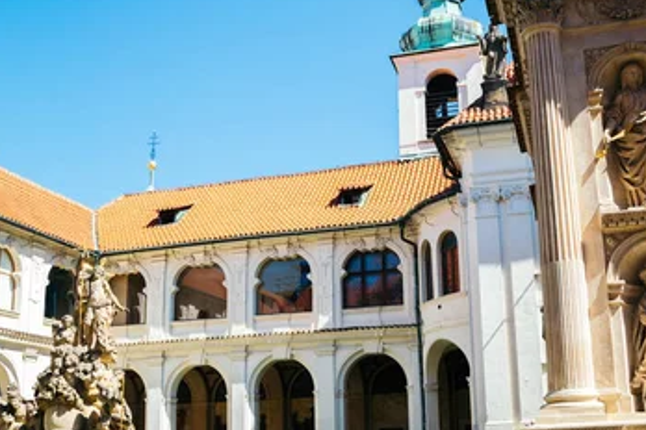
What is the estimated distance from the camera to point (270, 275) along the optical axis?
30704mm

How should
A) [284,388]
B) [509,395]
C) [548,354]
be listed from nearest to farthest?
[548,354] < [509,395] < [284,388]

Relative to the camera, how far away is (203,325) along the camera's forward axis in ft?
102

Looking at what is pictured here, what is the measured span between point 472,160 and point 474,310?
4.69 metres

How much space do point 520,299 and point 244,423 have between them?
1260cm

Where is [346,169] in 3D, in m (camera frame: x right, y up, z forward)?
(1.05, 1.97, 33.53)

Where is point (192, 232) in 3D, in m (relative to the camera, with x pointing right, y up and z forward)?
(-5.38, -0.77, 32.45)

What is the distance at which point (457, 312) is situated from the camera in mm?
24590

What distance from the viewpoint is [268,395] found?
34.1 meters

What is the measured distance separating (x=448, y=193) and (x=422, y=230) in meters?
2.78

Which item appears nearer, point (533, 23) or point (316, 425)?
point (533, 23)

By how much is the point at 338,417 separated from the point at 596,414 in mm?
21749

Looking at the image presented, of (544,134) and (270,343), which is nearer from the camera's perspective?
(544,134)

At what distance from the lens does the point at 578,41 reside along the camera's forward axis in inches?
331

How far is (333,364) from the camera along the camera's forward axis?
2833cm

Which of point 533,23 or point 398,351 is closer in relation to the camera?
point 533,23

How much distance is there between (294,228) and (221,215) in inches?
174

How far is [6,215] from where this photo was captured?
27946mm

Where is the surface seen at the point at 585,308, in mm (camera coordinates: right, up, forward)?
(2675, -951, 7454)

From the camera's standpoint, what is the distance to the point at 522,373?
2143cm

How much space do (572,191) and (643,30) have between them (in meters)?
2.08

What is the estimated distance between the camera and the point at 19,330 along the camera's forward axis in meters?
27.1

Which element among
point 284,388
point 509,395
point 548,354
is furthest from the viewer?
point 284,388
